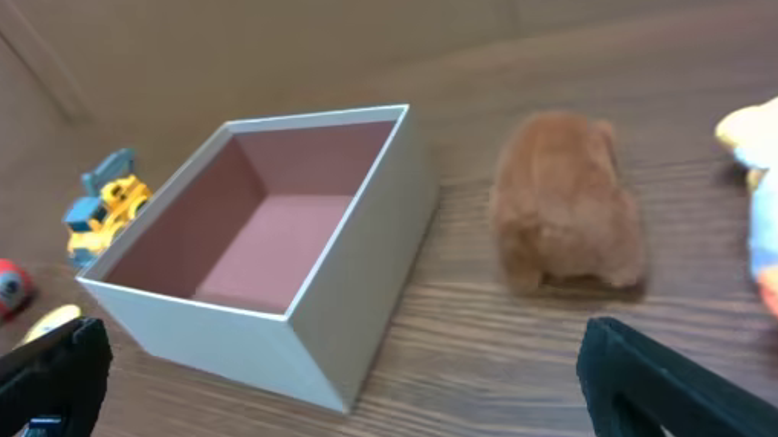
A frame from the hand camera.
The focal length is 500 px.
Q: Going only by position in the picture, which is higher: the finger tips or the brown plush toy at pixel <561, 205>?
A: The brown plush toy at pixel <561, 205>
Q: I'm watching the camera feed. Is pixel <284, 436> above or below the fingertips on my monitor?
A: Below
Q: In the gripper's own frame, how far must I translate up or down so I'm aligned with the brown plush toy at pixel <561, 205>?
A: Down: 6.1 cm
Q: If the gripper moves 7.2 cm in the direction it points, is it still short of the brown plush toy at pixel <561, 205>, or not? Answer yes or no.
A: Yes
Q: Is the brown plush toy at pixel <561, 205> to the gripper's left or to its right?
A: Right
